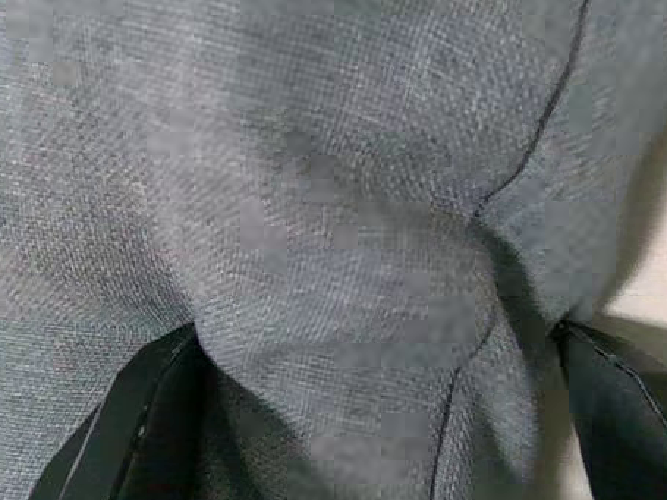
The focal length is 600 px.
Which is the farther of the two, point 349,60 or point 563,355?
point 563,355

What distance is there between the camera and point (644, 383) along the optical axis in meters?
0.08

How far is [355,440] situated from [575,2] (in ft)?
0.21

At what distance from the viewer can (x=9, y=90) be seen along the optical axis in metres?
0.09

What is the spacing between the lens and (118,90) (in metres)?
0.08

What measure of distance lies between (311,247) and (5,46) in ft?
0.17

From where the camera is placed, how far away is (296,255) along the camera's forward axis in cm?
7.5

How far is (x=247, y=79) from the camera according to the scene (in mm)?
71

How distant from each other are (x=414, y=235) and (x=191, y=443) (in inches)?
1.85

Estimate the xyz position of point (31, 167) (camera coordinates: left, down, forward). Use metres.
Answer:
(0.045, -0.012, 0.088)

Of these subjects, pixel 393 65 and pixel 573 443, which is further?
pixel 573 443

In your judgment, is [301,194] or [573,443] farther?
[573,443]

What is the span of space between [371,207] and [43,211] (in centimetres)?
5.1

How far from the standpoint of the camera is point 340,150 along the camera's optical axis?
7.5 cm

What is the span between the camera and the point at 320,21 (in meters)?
0.07

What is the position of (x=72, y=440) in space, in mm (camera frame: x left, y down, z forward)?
(34, 25, 76)

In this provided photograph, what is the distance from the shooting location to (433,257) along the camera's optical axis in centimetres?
7.8
